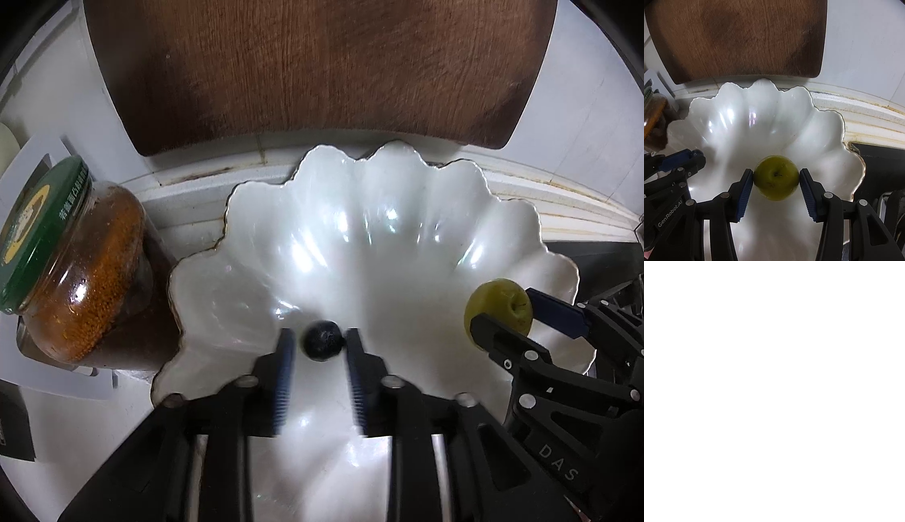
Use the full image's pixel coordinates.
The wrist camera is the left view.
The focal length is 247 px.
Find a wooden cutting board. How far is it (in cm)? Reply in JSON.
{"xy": [322, 69], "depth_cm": 9.5}
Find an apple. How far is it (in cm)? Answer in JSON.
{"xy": [497, 301], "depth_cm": 11.6}
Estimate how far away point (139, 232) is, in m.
0.092
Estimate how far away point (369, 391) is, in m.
0.071
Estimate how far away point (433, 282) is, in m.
0.179
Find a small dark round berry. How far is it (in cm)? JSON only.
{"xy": [324, 341], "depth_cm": 11.6}
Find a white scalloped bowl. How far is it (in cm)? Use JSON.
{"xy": [383, 225], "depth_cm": 18.9}
